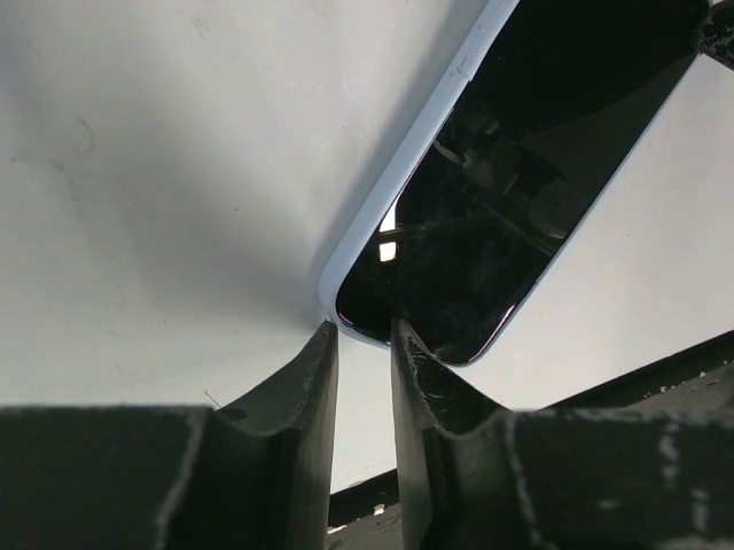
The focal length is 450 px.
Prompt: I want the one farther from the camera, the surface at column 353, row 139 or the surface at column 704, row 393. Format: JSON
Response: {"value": "surface at column 704, row 393"}

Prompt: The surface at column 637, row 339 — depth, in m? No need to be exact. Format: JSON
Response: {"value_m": 0.23}

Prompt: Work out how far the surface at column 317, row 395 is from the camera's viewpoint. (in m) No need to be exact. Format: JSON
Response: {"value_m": 0.09}

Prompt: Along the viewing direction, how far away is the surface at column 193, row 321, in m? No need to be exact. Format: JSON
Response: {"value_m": 0.13}

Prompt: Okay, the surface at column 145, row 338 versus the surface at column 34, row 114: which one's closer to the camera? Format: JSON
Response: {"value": "surface at column 34, row 114"}

